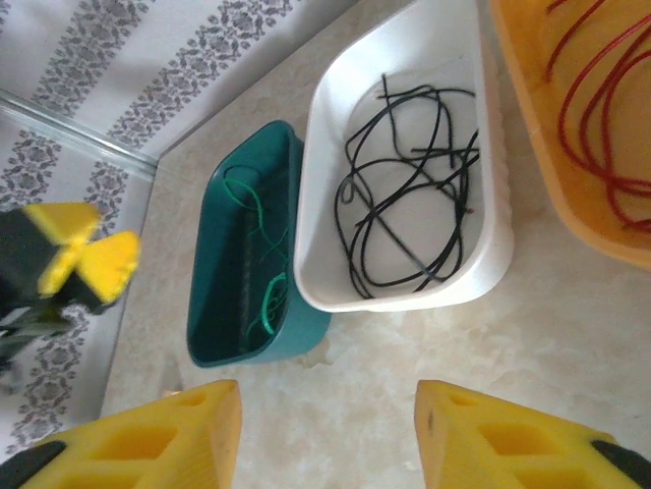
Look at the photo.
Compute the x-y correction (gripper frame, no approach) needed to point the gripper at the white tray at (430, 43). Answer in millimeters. right 90 mm, up 83 mm
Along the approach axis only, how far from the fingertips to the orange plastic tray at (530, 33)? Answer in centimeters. around 25 cm
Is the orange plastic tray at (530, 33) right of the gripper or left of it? right
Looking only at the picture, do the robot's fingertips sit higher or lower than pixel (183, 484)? higher
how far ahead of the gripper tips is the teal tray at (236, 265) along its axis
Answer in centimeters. around 36 cm
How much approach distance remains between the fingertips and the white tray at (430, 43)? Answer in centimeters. around 31 cm
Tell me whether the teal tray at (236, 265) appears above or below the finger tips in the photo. above
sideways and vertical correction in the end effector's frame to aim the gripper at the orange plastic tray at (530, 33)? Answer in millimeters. right 146 mm, up 88 mm
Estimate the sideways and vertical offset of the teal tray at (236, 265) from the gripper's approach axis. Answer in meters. left 0.11 m, down 0.15 m
